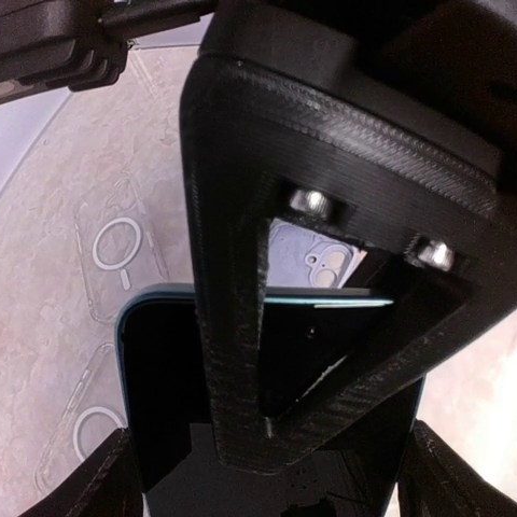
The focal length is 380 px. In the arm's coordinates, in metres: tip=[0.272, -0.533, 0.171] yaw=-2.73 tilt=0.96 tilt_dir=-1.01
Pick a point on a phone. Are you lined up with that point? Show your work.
Phone: pixel (318, 322)
Going straight down, the gripper lands at: (267, 447)
Gap right in the image ≈ 0.018 m
Gap up in the image ≈ 0.023 m
Image right, in the arm's axes = (cos(yaw), sin(yaw)) = (cos(-2.73), sin(-2.73)) = (-0.916, -0.400)
Image up, in the arm's axes = (-sin(yaw), cos(yaw)) = (0.400, -0.916)
Move = gap right * image right + gap up * image up = 0.018 * (-0.916, -0.400) + 0.023 * (0.400, -0.916) = (-0.007, -0.028) m
Goal = tip + move = (0.272, -0.533) + (-0.007, -0.028) = (0.265, -0.561) m
Length of the move = sqrt((-0.007)^2 + (-0.028)^2) = 0.029 m
Lined up (within 0.02 m)? 0.029 >= 0.02, so no
